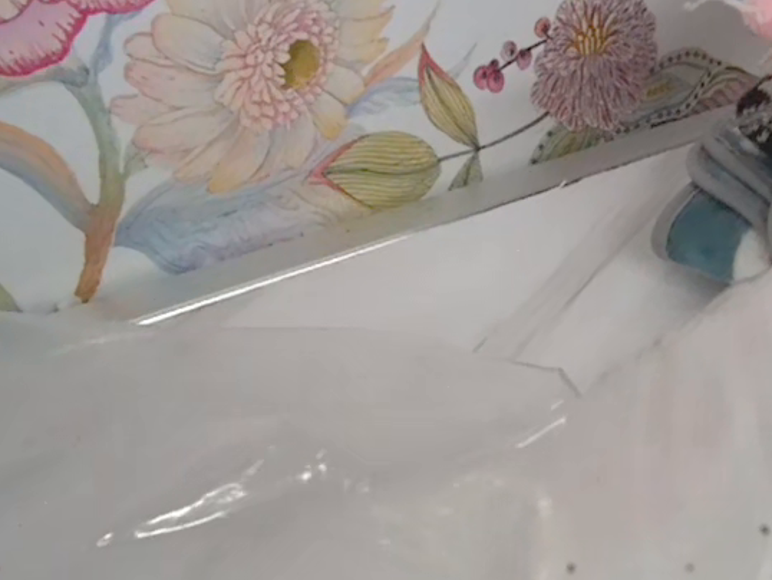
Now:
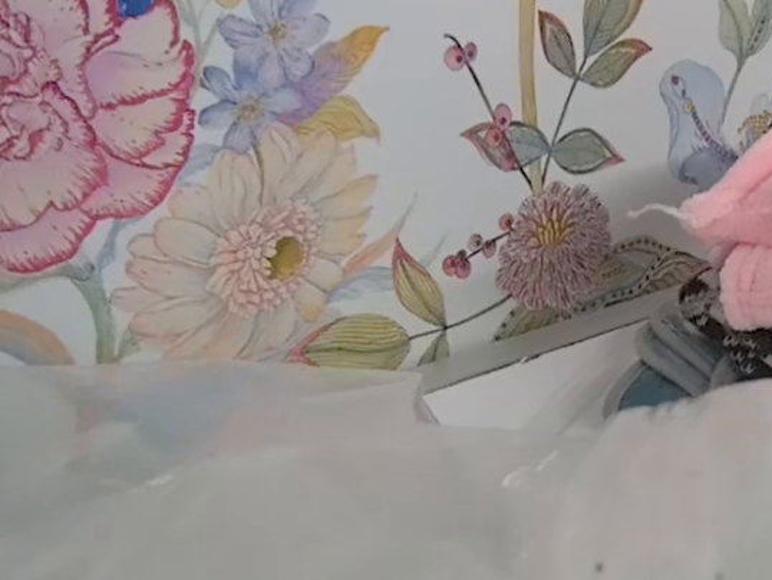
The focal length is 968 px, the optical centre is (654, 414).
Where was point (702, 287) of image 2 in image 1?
[763, 98]
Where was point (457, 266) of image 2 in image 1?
[488, 78]
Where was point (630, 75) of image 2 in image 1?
out of view
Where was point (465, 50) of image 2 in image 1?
out of view
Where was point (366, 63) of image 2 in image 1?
out of view
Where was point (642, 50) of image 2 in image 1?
out of view
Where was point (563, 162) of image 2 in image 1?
out of view
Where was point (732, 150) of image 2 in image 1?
out of view
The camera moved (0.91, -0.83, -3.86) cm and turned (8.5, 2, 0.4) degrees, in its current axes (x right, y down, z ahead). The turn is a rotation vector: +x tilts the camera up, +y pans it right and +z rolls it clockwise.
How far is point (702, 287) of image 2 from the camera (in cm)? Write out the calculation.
Match in image 1: (763, 98)
Lens distortion: small, but non-square pixels can throw off triangulation
Depth: about 50.7 cm
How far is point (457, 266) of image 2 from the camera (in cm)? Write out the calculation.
Match in image 1: (488, 78)
Lens distortion: small, but non-square pixels can throw off triangulation
Depth: about 58.5 cm
